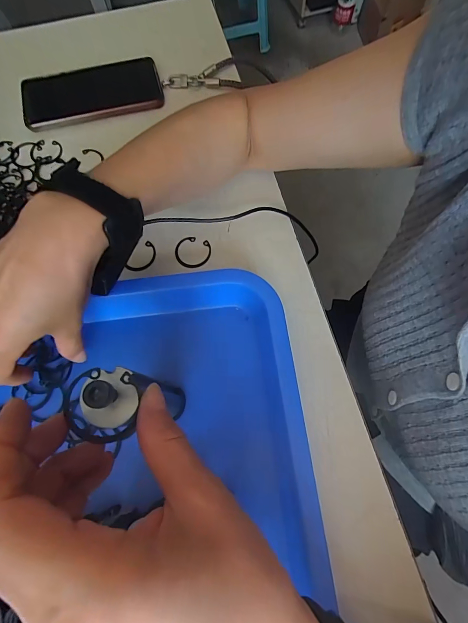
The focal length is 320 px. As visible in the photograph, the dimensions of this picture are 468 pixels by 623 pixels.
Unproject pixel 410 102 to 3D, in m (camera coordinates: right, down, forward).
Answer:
(0.105, -0.125, 0.192)

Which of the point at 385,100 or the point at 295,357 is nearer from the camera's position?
the point at 385,100

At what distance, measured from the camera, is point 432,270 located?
216 millimetres

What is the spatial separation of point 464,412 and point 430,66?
20.3 centimetres

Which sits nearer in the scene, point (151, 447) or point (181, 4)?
point (151, 447)

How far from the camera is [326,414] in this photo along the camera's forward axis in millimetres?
282

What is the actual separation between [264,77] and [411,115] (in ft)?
1.015

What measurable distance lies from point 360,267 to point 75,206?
1.148 m

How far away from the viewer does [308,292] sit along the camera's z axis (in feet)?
1.038

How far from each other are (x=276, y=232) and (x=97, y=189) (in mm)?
181

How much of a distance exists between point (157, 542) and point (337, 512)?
0.196 m

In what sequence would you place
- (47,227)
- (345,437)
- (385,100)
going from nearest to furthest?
(47,227) → (385,100) → (345,437)

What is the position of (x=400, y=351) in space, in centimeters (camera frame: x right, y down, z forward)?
(12.9, 3.1, 25.0)

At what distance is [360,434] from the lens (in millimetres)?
273

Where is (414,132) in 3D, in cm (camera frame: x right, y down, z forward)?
(11.5, -11.4, 20.5)

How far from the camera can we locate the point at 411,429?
0.245 meters

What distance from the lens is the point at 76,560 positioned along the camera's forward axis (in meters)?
0.093

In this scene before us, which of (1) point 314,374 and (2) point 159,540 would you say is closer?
(2) point 159,540

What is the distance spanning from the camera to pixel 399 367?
0.831 ft

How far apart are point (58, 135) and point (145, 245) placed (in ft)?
0.597

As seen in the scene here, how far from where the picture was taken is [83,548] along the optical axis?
3.77 inches

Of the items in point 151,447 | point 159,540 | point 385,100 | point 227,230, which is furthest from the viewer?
point 227,230

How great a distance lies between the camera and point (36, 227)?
0.195m
